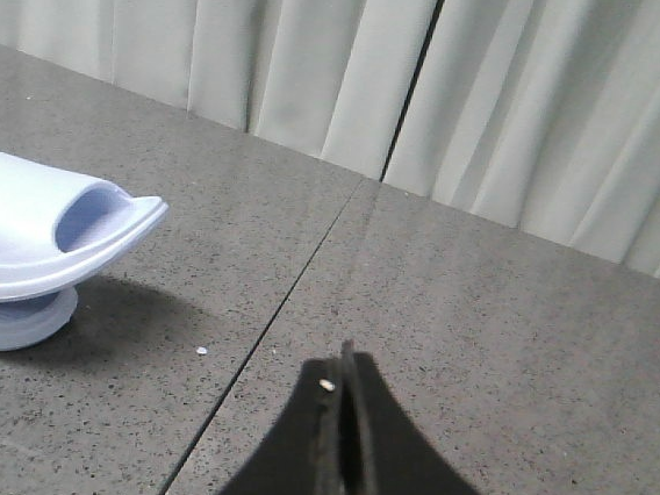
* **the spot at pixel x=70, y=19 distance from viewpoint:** 799 mm
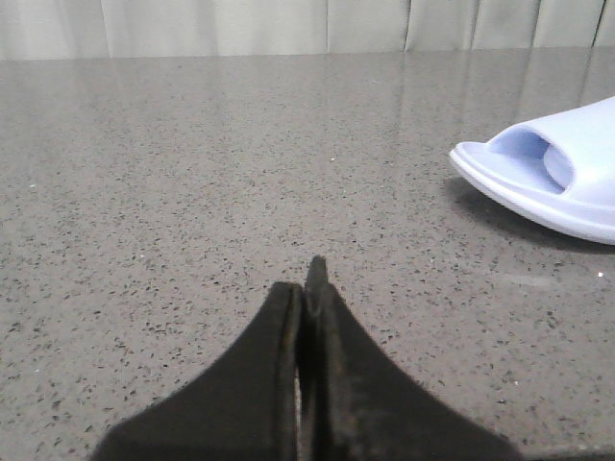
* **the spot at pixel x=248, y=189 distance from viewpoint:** 321 mm
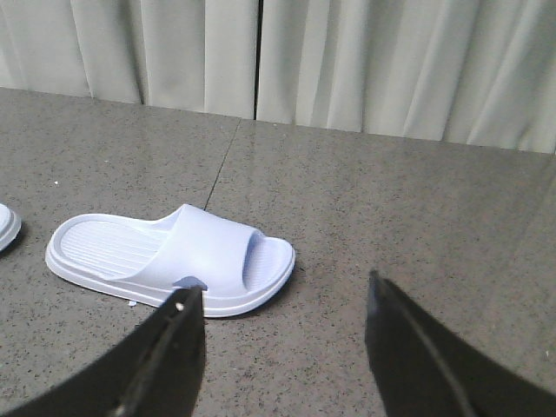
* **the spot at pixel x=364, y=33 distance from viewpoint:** 655 mm
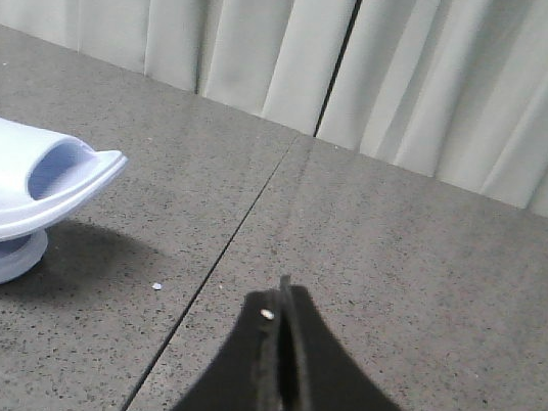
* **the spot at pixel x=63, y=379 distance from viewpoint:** 314 mm
